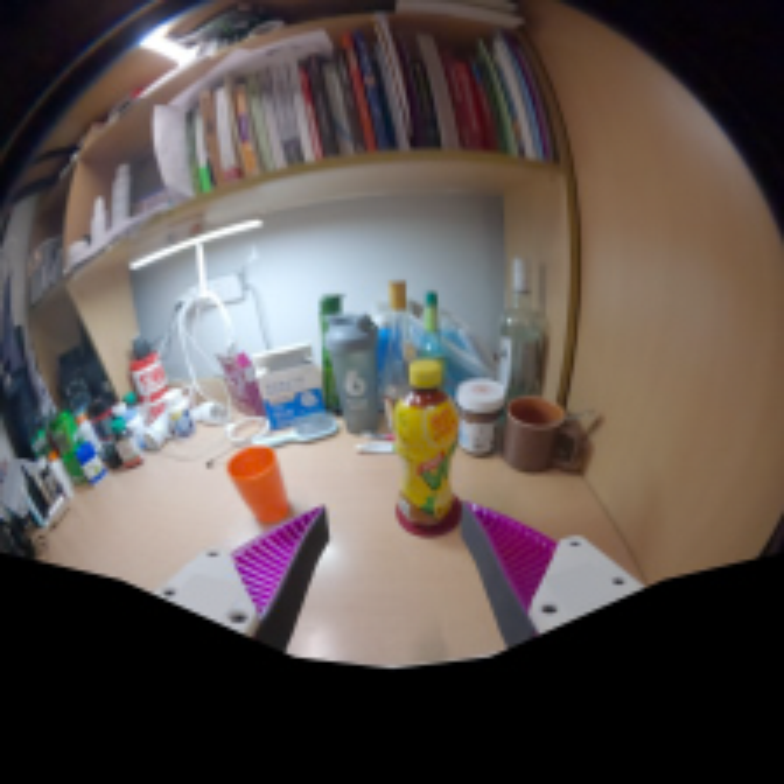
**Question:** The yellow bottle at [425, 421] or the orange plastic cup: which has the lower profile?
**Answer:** the orange plastic cup

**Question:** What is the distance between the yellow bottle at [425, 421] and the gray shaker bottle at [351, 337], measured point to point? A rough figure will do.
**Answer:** 25 cm

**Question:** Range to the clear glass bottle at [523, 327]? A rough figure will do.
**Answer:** 48 cm

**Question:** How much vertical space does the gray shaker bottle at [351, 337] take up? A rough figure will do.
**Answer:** 21 cm

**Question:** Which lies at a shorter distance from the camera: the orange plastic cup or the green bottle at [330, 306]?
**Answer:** the orange plastic cup

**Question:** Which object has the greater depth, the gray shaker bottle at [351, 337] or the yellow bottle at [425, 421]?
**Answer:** the gray shaker bottle

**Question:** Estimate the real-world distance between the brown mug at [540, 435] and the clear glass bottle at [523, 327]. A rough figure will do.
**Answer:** 19 cm

